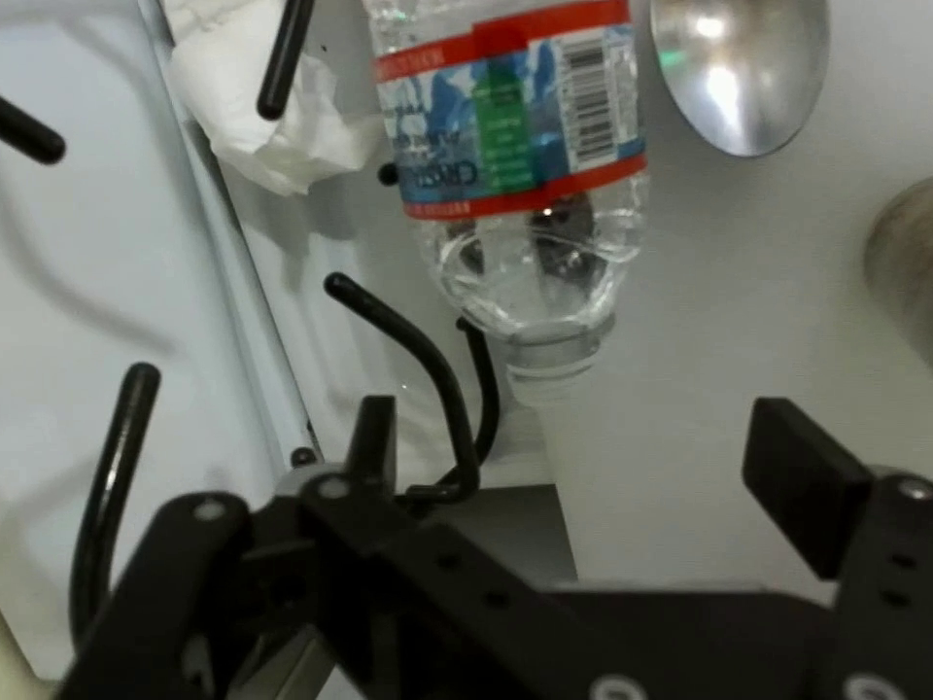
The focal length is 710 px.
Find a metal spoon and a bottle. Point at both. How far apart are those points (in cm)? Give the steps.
Metal spoon: at (743, 47), depth ≈ 17.8 cm
Bottle: at (505, 74), depth ≈ 15.8 cm
Difference in the image plane ≈ 6.3 cm
Depth difference = 17.8 − 15.8 = 2.0 cm
Total distance = √(difference in the image plane² + depth difference²) = √(6.3² + 2.0²) = 6.6 cm
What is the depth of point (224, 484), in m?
0.271
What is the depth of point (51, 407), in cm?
22.1
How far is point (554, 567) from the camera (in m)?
0.297
